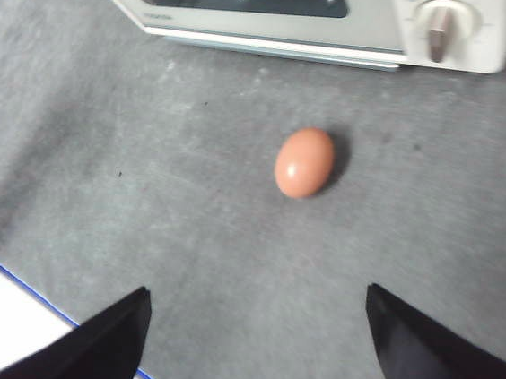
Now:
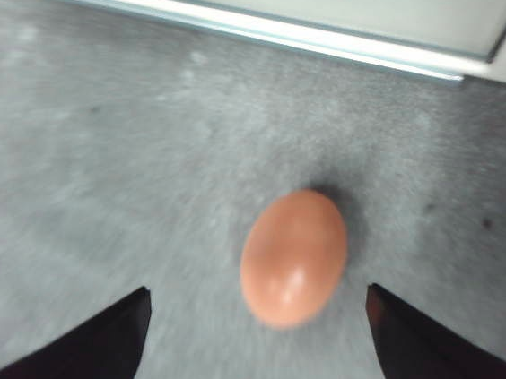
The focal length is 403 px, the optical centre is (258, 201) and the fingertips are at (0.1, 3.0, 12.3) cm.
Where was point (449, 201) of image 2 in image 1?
[396, 137]
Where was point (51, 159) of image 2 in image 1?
[180, 130]
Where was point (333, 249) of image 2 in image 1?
[323, 153]
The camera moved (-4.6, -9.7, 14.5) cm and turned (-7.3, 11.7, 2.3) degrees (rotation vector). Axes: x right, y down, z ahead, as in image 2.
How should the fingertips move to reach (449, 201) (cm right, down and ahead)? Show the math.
Match in image 1: (396, 137)
Lens distortion: small
Corrected for the turn = (396, 137) rotated by (7.3, -11.7, -2.3) degrees = (308, 83)
Parallax in x = 308 − 449 = -141 px
Pixels from centre = 308 − 258 = 50 px
Depth = (focal length × move right − pixels from centre × move ahead) ÷ parallax = (403 × (-4.6) − 50 × 14.5) ÷ (-141) = (-1853.8 − 725) ÷ (-141) = -2578.8 ÷ (-141) = 18.3 cm
Right of the camera = (x − centre x) × depth ÷ focal length = (449 − 258) × 18.3 ÷ 403 = 8.7 cm
Down from the camera = (y − centre y) × depth ÷ focal length = (201 − 201) × 18.3 ÷ 403 = 0.0 cm
From the fingertips = (right, down, depth) − fingertips = (8.7, 0.0, 18.3) − (0.1, 3.0, 12.3) = (8.6, -3.0, 6.0) cm
If I closed now, would that point be between the fingertips? no
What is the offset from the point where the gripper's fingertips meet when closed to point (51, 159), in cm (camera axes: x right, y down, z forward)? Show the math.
Match in image 1: (180, 130)
Lens distortion: small
Corrected for the turn = (180, 130) rotated by (7.3, -11.7, -2.3) degrees = (81, 74)
Parallax in y = 74 − 159 = -85 px
Pixels from centre = 74 − 201 = -127 px
Depth = (focal length × move down − pixels from centre × move ahead) ÷ parallax = (403 × (-9.7) − (-127) × 14.5) ÷ (-85) = (-3909.1 − (-1841.5)) ÷ (-85) = -2067.6 ÷ (-85) = 24.3 cm
Right of the camera = (x − centre x) × depth ÷ focal length = (51 − 258) × 24.3 ÷ 403 = -12.5 cm
Down from the camera = (y − centre y) × depth ÷ focal length = (159 − 201) × 24.3 ÷ 403 = -2.5 cm
From the fingertips = (right, down, depth) − fingertips = (-12.5, -2.5, 24.3) − (0.1, 3.0, 12.3) = (-12.6, -5.5, 12.0) cm
If I closed now, would that point be between the fingertips? no
